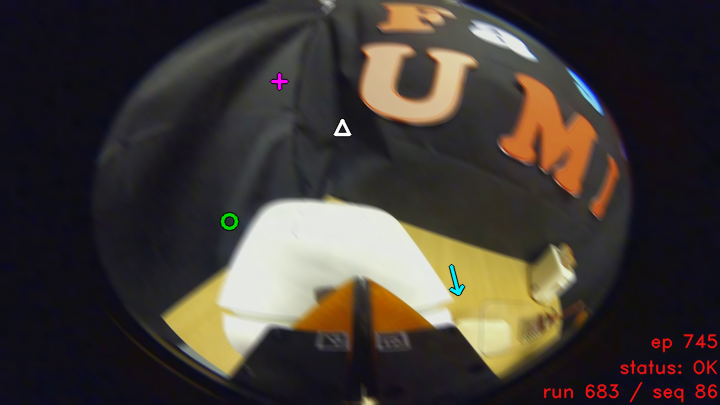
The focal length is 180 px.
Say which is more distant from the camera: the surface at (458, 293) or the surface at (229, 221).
It's the surface at (229, 221).
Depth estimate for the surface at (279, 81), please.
It's 44.2 cm away.
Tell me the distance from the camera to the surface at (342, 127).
Estimated at 57.1 cm.
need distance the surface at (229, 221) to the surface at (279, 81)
Best guess: 60.8 cm.
